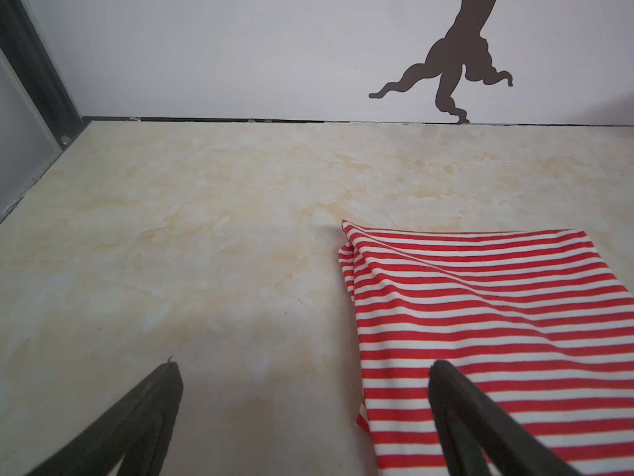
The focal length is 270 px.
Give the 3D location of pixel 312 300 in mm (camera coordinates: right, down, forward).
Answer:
(-5, 46, 212)

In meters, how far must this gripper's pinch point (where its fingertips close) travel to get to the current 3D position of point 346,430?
0.090

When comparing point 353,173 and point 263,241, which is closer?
point 263,241

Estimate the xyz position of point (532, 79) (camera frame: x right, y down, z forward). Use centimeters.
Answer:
(36.4, -25.3, 46.8)

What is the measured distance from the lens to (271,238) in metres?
0.249

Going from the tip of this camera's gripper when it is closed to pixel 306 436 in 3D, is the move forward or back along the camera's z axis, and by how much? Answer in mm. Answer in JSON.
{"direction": "forward", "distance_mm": 60}

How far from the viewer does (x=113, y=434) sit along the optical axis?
0.063 meters

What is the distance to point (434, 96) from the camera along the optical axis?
455 millimetres

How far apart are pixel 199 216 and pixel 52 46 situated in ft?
1.069

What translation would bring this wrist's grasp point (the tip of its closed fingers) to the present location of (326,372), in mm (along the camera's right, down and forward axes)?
(12, 35, 83)

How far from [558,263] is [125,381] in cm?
34.8

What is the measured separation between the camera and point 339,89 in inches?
16.62

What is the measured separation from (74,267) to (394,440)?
25.4cm

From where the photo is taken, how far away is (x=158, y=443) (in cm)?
8.2

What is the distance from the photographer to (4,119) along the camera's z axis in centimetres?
26.7

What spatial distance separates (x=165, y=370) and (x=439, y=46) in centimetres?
50.7

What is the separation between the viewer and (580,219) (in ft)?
1.079

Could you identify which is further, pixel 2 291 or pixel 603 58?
pixel 603 58

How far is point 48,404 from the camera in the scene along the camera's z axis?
14.6 cm

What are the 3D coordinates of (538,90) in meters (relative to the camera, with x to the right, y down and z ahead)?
(0.384, -0.240, 0.481)

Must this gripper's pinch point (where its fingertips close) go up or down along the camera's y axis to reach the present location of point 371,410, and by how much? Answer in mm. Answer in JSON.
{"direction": "down", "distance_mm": 44}

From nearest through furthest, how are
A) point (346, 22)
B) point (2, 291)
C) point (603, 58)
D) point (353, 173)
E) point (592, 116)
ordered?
point (2, 291) → point (353, 173) → point (346, 22) → point (603, 58) → point (592, 116)

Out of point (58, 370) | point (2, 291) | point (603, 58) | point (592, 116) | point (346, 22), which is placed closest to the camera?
point (58, 370)

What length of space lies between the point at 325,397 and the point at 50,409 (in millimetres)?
158

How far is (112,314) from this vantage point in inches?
7.20

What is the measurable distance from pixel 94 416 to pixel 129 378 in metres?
0.022
